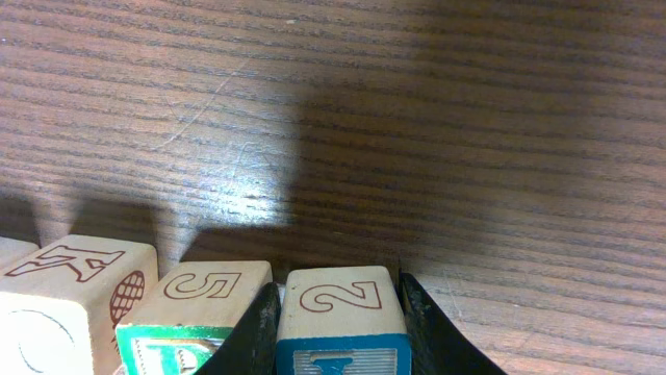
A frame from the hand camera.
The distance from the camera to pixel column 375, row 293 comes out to 87 mm.
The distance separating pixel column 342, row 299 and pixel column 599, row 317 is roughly 81 mm.
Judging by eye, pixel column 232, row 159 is 96 mm from the camera.
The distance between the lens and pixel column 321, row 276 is 96 mm.
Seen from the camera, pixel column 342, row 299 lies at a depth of 85 mm.
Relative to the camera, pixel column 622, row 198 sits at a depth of 92 mm.
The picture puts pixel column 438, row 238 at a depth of 98 mm.
